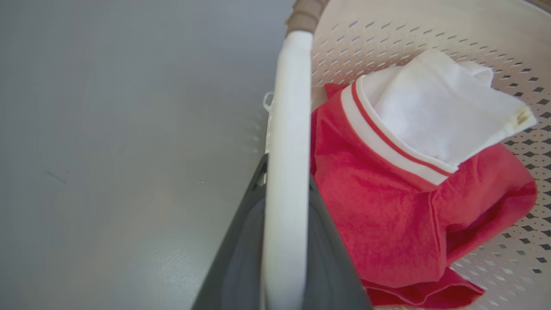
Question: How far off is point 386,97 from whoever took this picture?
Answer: 13.7 centimeters

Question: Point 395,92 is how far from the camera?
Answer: 13.8 centimeters

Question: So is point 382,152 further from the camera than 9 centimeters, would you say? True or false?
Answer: true

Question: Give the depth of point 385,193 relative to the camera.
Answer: 14.2 centimeters

